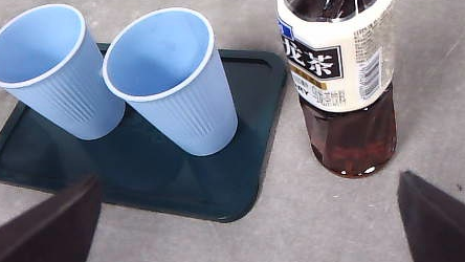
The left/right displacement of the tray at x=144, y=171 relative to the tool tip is nine centimetres left.
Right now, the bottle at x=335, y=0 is thirteen centimetres from the gripper tips.
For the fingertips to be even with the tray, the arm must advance twenty-four centimetres.
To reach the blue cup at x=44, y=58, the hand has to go left.
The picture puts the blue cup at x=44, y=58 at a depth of forty-one centimetres.
